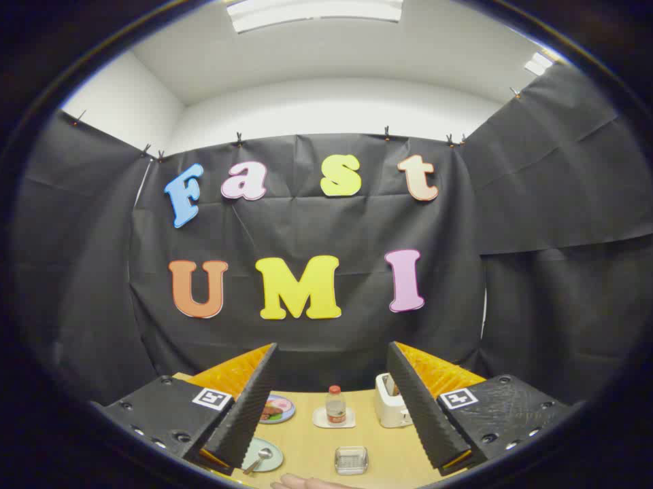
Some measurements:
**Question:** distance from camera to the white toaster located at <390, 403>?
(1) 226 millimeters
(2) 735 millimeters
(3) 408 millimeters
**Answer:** 3

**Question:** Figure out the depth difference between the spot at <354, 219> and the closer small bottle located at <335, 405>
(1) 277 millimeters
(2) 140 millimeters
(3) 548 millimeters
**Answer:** 3

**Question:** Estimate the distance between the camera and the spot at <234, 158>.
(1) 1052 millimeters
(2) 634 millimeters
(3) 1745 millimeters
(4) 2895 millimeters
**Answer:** 1

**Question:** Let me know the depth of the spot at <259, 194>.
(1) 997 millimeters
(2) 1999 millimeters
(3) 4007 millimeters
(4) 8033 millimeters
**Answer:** 1

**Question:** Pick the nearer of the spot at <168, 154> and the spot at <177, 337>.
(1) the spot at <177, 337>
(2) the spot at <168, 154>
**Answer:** 1

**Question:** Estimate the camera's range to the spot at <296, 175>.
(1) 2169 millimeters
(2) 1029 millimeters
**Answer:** 2

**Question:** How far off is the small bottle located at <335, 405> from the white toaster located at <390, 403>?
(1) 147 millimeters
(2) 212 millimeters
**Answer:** 1

